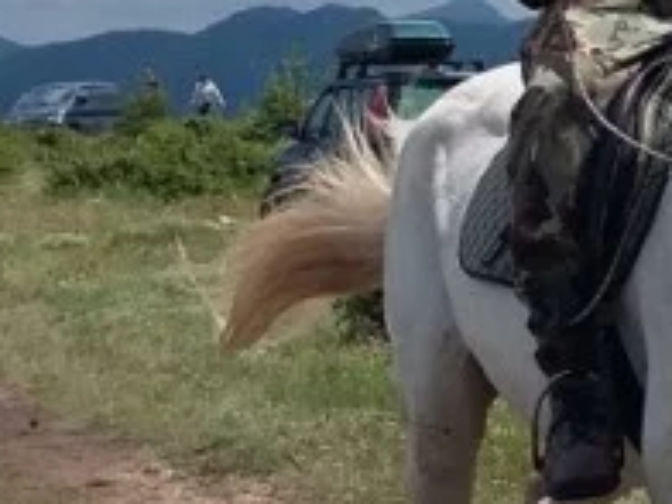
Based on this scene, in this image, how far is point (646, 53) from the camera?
16.8 feet

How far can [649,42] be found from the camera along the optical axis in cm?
517

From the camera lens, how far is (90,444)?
1224 cm

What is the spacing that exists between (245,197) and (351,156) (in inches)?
800

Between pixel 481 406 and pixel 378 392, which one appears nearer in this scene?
pixel 481 406

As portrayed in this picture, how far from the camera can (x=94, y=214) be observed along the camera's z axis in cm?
2567

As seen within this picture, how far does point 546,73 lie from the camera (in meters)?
5.17

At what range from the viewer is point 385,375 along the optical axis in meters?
12.8

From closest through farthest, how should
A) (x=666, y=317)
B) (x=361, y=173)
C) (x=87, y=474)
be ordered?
(x=666, y=317), (x=361, y=173), (x=87, y=474)

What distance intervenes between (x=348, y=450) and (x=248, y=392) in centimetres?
181

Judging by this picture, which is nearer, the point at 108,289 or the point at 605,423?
the point at 605,423

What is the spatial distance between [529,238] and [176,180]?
76.6ft

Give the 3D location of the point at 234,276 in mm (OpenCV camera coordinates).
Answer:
(-292, 70, 7306)

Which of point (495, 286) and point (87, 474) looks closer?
point (495, 286)

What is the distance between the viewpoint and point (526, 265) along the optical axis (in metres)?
4.96

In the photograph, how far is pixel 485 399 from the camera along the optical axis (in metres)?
6.03

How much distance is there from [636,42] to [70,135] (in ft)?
96.6

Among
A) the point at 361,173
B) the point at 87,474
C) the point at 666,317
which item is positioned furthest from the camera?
the point at 87,474

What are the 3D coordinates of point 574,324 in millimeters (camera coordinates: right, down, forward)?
(462, 140, 4892)

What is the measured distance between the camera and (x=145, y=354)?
575 inches

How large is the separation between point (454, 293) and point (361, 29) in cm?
2288

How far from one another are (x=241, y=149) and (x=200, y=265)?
9913mm

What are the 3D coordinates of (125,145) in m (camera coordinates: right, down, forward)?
(-2.53, -1.27, 30.42)
